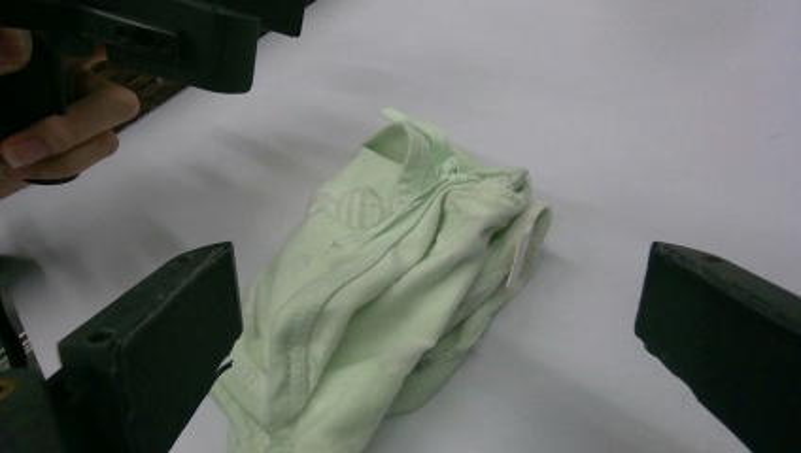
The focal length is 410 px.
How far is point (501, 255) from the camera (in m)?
0.142
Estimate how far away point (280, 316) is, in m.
0.121
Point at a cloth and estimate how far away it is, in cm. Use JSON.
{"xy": [397, 291], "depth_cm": 13.0}
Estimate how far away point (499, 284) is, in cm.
15.5
